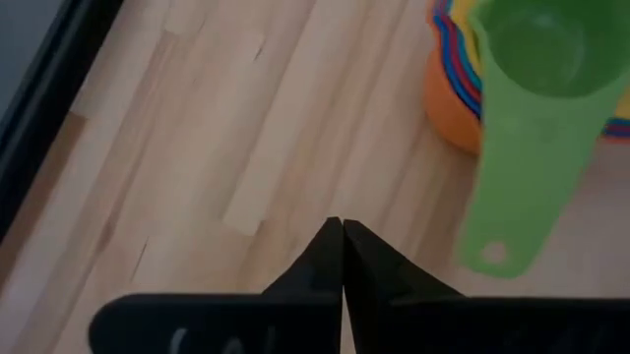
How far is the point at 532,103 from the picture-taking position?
0.119 m

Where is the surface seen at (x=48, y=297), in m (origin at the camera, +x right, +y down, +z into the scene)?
(-0.172, 0.075, 0.202)

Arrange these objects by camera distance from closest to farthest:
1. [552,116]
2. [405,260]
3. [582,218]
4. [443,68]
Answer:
1. [405,260]
2. [552,116]
3. [443,68]
4. [582,218]

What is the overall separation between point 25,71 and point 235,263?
0.610 feet

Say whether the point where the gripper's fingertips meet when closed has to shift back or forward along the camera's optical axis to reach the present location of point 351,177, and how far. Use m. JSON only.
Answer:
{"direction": "forward", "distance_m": 0.084}

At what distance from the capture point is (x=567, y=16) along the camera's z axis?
0.132 meters

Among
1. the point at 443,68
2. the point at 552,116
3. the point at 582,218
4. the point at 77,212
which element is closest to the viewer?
the point at 552,116

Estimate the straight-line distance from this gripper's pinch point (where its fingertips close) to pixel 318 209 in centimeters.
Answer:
8.4

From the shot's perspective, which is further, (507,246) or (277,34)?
(277,34)

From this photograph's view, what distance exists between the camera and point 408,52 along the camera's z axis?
0.200 m

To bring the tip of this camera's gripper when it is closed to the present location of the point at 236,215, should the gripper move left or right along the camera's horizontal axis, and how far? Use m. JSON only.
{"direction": "left", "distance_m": 0.060}

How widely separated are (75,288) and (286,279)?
8.17 inches

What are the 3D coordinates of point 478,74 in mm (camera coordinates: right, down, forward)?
(65, -42, 126)

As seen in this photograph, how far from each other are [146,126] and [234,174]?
7.0 centimetres

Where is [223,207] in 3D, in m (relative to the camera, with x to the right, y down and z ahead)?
(-0.058, 0.017, 0.199)

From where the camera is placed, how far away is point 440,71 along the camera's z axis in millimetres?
144

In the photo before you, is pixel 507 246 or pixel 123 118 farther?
pixel 123 118

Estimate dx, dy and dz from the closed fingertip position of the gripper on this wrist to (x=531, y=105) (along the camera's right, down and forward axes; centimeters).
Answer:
(7.1, -4.7, 1.0)

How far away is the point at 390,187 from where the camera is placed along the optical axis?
0.626 ft

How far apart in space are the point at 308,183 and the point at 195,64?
0.365 ft

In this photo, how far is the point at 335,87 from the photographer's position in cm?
20.1

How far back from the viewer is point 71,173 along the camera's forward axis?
211 mm

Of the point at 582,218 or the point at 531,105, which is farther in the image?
the point at 582,218

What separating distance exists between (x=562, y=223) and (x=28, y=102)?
33.5cm

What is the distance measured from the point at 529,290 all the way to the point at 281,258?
0.142 m

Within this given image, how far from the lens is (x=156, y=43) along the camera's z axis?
21.7 cm

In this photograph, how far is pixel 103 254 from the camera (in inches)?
7.96
